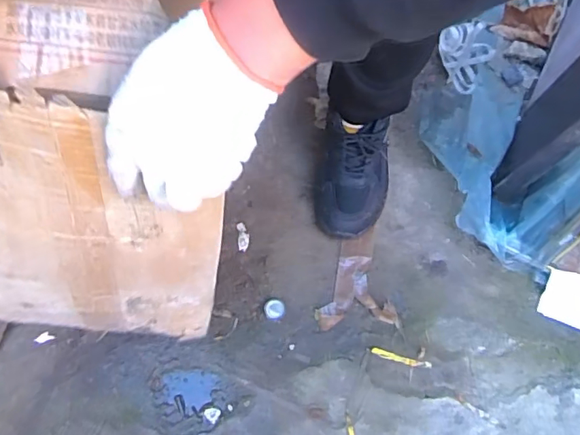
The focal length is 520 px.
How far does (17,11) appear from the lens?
339 mm

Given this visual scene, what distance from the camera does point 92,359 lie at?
2.338 feet

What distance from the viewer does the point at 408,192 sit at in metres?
0.803

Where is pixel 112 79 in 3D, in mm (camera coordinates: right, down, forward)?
(-119, -93, 348)

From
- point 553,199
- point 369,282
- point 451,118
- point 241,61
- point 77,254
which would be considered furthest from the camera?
point 451,118

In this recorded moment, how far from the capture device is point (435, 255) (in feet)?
2.518

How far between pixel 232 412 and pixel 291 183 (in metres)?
0.338

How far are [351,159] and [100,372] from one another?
17.95 inches

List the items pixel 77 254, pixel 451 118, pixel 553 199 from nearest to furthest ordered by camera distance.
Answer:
1. pixel 77 254
2. pixel 553 199
3. pixel 451 118

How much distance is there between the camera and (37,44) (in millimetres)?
342

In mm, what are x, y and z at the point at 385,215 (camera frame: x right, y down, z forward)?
(146, -4, 791)

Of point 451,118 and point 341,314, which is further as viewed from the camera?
point 451,118

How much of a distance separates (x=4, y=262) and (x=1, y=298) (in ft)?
0.265

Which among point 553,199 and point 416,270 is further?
point 416,270

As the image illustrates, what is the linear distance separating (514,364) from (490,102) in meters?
0.413

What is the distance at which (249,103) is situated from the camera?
307 millimetres

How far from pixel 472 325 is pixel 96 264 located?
0.522 m

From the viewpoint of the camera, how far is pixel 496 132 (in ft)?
2.684

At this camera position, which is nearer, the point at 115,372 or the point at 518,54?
the point at 115,372

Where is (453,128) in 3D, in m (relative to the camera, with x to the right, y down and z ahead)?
(0.266, -0.146, 0.847)

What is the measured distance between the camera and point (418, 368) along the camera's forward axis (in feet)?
2.351

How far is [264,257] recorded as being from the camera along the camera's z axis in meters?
0.765

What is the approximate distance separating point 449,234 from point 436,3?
593 mm
